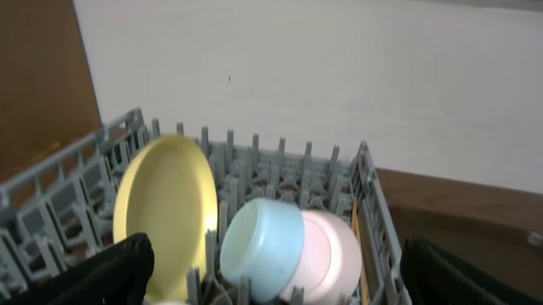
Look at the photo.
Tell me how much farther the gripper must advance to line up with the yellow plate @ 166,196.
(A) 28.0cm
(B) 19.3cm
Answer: (B)
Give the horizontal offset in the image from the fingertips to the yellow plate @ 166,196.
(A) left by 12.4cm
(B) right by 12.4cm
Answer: (A)
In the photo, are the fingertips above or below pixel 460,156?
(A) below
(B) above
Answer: (A)
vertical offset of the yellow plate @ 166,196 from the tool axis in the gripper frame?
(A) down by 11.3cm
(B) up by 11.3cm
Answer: (A)
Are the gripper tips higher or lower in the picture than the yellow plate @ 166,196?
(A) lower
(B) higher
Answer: (A)
